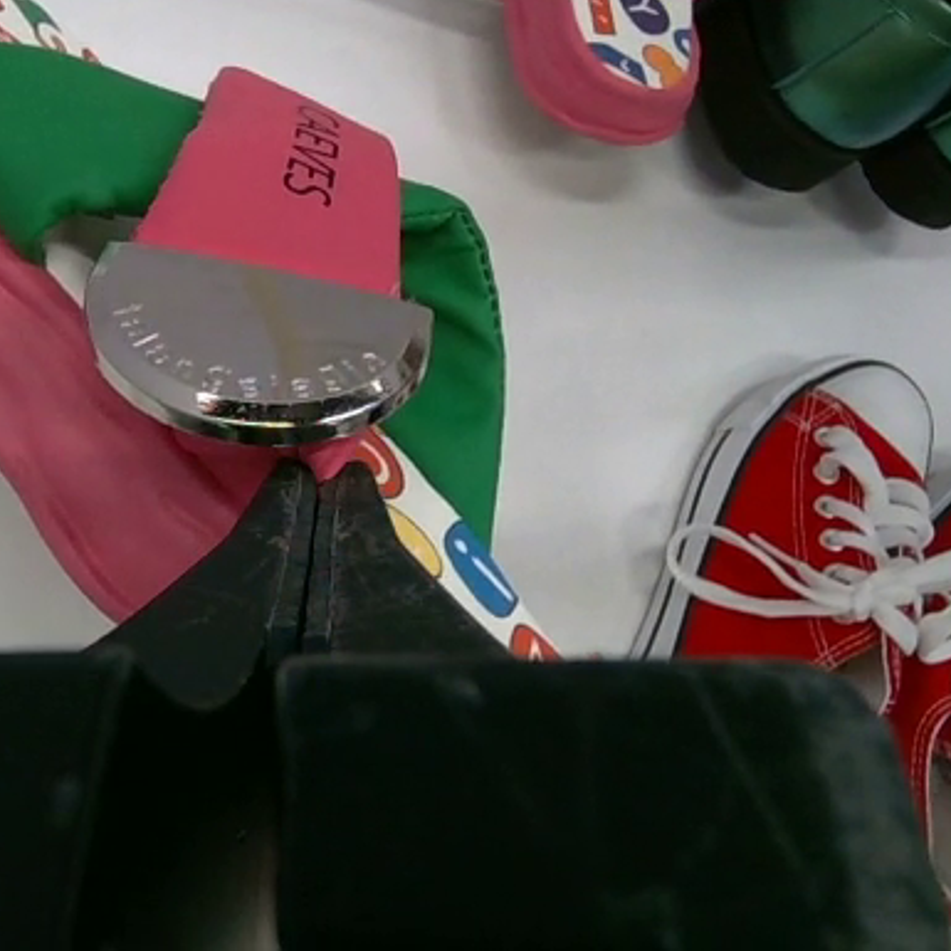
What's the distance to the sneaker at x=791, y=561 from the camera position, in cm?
35 centimetres
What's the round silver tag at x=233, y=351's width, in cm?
5 centimetres
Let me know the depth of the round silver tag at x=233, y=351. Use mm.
137 millimetres
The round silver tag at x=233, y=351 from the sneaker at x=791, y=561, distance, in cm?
28 centimetres
